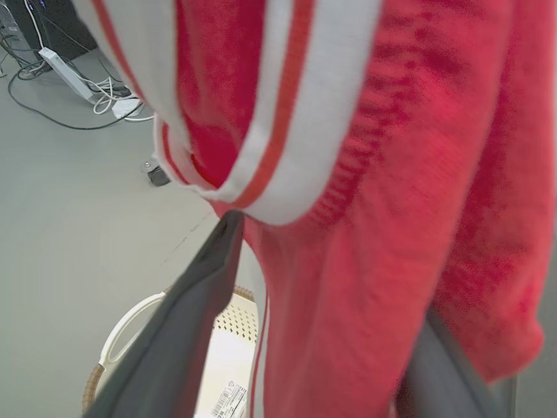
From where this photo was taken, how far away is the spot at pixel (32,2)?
1.376 m or so.
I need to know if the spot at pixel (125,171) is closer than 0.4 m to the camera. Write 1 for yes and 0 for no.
0
